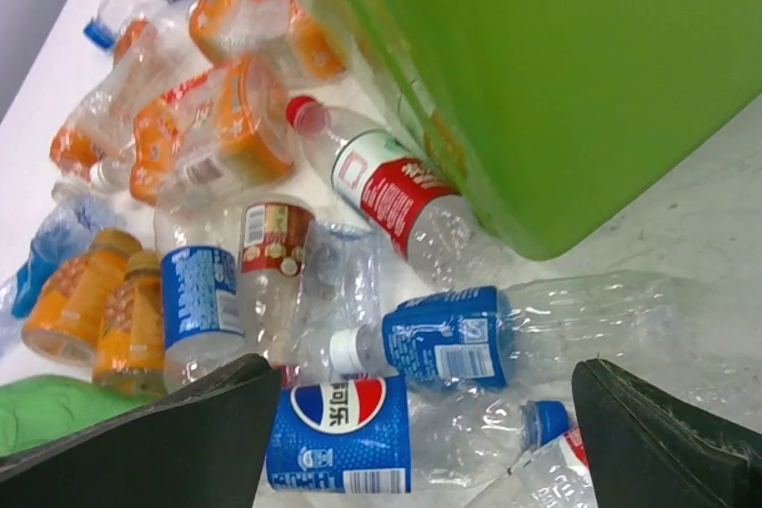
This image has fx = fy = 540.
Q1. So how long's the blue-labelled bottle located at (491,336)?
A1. 22 centimeters

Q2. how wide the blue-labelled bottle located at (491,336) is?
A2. 6 centimeters

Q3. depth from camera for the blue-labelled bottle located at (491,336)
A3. 31 centimeters

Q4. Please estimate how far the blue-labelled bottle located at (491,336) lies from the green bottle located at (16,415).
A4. 28 centimeters

